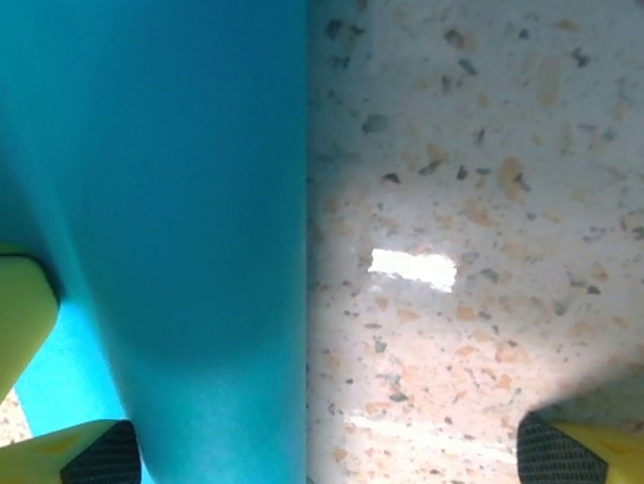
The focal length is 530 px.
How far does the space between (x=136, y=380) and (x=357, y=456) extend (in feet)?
0.154

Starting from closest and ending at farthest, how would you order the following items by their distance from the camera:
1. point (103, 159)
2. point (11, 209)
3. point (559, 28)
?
point (559, 28) < point (103, 159) < point (11, 209)

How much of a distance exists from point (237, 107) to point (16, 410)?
12.1 cm

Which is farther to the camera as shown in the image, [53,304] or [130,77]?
[53,304]

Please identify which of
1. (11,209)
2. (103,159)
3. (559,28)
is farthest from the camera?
(11,209)

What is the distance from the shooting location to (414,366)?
0.299ft

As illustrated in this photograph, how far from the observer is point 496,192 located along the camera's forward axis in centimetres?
7.2

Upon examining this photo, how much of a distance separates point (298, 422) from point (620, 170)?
0.230 feet

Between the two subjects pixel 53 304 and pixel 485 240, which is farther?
pixel 53 304

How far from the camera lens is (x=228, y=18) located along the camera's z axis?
0.207 feet

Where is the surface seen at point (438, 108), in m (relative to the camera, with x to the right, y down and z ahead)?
(0.015, -0.018, 0.069)

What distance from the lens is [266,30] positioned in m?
0.064

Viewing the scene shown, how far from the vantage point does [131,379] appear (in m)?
0.103

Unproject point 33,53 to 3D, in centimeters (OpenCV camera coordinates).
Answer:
(-4.3, -2.8, 7.9)

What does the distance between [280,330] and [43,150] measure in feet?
0.166

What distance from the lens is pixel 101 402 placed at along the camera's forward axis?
11.7 centimetres

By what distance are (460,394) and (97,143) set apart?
72 mm

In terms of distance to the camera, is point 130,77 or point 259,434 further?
point 259,434

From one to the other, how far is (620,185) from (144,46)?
6.3cm

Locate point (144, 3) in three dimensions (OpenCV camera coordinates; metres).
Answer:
(-0.022, -0.029, 0.065)

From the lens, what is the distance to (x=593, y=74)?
62 mm

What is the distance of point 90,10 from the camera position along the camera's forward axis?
0.069 metres

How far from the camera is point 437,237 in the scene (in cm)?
7.8
